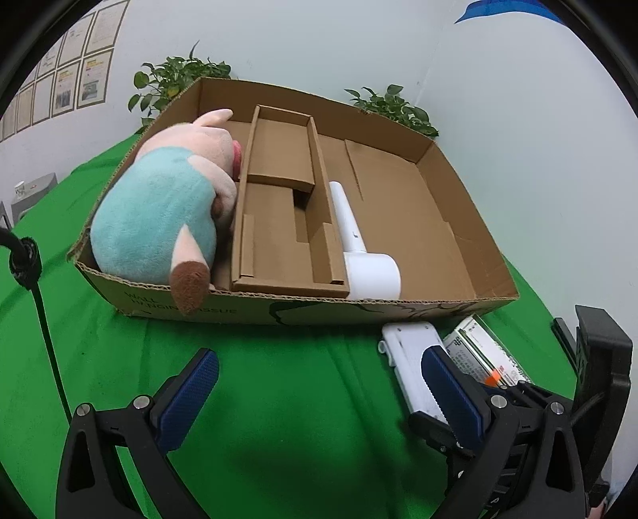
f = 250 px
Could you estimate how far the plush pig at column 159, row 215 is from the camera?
12.6 cm.
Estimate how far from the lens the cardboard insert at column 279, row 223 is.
It's roughly 23.1 cm from the lens.
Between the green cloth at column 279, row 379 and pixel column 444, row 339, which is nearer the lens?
The green cloth at column 279, row 379 is nearer.
